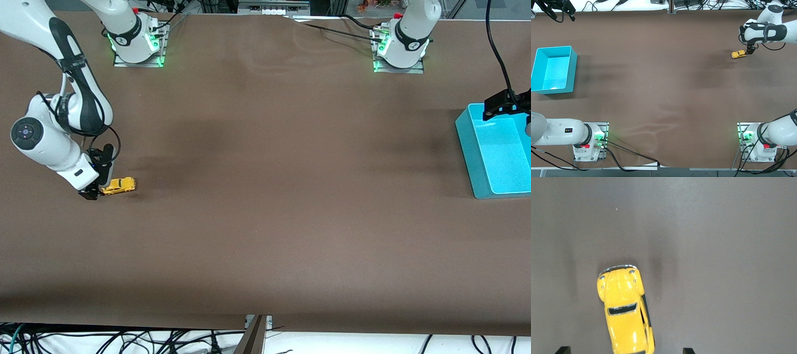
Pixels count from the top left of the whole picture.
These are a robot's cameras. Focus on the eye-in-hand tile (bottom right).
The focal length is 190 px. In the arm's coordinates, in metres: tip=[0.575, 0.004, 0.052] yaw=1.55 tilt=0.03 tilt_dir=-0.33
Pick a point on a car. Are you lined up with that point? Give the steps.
Car: at (626, 319)
Where the gripper would land: (629, 341)
Error right in the picture ≈ -0.002 m
Error up in the picture ≈ 0.021 m
Picture right, in the arm's axes = (cos(yaw), sin(yaw)) = (cos(1.55), sin(1.55)) = (0.021, 1.000)
Picture up, in the arm's axes = (-sin(yaw), cos(yaw)) = (-1.000, 0.021)
Move = error right · picture right + error up · picture up = -0.002 · (0.021, 1.000) + 0.021 · (-1.000, 0.021) = (-0.021, -0.002) m
Target = tip + move = (0.575, 0.004) + (-0.021, -0.002) = (0.554, 0.002) m
Length of the move = √((-0.021)² + (-0.002)²) = 0.021 m
Lined up (within 0.02 m)? 0.021 ≥ 0.02, so no
